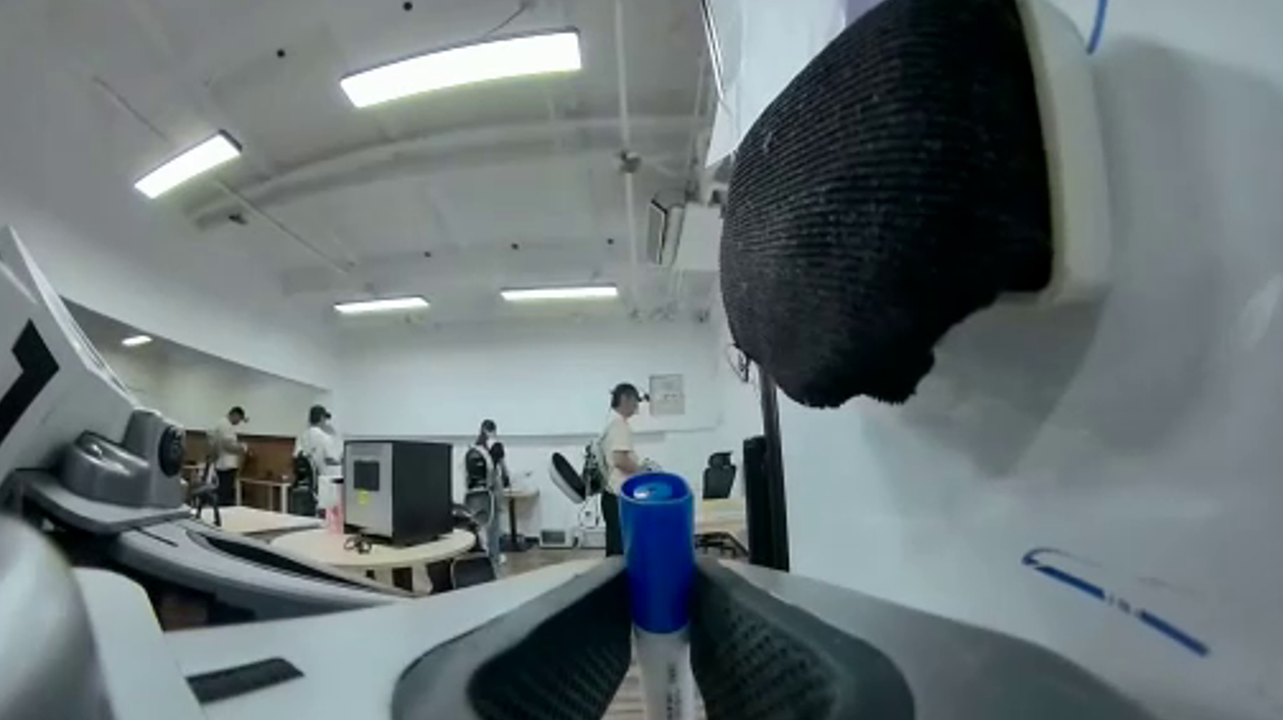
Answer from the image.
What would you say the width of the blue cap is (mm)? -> 17 mm.
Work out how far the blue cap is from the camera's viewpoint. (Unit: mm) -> 94 mm.
